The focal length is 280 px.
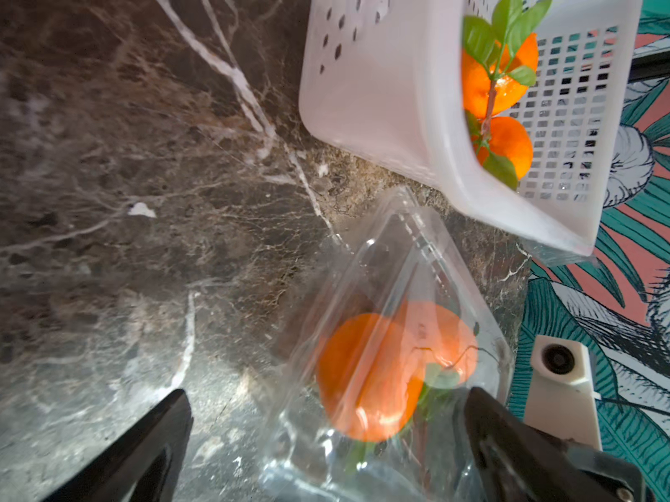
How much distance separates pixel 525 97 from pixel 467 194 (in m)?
0.332

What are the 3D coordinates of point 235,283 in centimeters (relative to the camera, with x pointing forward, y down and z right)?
(14.6, 1.5, -5.2)

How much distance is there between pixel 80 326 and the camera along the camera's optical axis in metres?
0.105

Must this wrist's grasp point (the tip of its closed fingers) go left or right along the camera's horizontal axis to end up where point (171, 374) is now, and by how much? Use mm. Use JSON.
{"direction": "left", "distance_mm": 74}

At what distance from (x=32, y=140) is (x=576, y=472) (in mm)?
173

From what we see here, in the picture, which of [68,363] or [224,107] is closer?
[68,363]

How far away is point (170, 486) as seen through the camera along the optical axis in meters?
0.084

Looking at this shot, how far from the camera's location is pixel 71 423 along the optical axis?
108 mm

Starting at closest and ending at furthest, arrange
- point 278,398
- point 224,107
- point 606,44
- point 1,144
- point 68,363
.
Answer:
point 1,144 → point 68,363 → point 224,107 → point 278,398 → point 606,44

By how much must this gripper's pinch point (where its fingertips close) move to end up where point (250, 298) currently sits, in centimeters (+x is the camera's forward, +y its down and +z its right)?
(5.7, -2.4, -4.3)

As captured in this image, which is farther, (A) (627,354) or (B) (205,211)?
(A) (627,354)

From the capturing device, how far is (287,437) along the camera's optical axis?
0.189 metres

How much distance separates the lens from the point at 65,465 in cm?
10.9

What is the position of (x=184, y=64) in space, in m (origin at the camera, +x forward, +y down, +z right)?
(0.114, -0.073, -0.063)

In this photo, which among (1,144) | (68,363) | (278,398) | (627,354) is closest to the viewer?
(1,144)

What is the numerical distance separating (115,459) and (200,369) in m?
0.078

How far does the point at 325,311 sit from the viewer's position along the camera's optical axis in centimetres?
19.6

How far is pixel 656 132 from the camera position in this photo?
1.607ft

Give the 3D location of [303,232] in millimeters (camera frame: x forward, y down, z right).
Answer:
(172, -11, -20)

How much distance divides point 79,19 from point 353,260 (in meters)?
0.173

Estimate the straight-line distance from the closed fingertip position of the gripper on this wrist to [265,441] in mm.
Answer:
108

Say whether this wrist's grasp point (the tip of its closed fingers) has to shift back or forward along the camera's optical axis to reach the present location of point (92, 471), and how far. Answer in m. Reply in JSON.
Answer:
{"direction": "back", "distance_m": 0.035}

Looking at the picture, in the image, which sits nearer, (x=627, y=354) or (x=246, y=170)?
(x=246, y=170)

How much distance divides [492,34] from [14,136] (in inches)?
9.36

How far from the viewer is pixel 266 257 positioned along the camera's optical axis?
0.156 m

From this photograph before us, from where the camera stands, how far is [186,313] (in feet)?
0.432

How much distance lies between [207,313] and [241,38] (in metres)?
0.125
